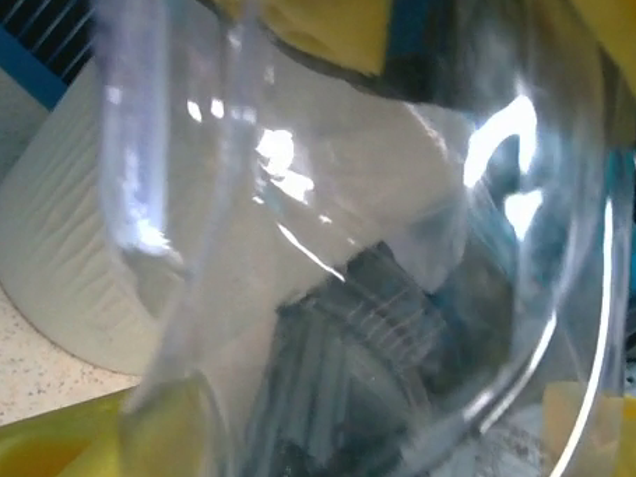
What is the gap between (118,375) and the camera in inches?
16.58

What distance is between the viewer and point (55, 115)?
14.72 inches

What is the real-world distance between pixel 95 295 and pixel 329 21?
12.42 inches

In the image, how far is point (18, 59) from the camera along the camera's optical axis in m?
0.563

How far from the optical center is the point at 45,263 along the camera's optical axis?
0.373 m

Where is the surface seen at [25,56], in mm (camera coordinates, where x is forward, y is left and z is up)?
(574, 301, 188)

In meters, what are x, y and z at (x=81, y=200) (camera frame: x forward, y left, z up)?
(0.352, 0.147, 0.024)

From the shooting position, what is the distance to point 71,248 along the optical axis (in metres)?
0.362

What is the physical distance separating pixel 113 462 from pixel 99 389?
36.9 cm

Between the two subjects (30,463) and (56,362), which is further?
(56,362)

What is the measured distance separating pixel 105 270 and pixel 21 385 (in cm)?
9.1

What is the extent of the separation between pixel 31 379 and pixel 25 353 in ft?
0.062

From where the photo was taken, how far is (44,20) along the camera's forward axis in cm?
57.0

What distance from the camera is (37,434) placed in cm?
7.5

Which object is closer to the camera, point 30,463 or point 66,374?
point 30,463

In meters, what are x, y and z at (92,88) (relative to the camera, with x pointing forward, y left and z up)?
(0.341, 0.138, 0.092)

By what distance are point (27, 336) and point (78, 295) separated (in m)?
0.054

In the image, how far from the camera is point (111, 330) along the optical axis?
0.378 metres

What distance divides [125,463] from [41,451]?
13 millimetres

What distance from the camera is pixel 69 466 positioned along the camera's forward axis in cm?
6.7
